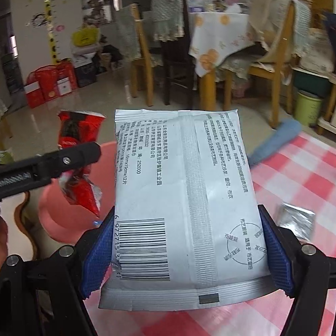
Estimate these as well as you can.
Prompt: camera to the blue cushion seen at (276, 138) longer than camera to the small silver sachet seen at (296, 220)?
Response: Yes.

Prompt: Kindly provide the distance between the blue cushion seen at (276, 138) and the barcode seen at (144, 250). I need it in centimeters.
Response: Somewhere around 41.6 centimeters.

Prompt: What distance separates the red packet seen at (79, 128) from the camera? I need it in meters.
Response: 0.193 meters or so.

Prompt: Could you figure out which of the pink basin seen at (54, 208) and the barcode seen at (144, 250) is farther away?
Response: Looks like the pink basin.

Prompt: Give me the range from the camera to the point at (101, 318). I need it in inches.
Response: I'd estimate 7.5 inches.

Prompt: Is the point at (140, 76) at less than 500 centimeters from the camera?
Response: Yes.

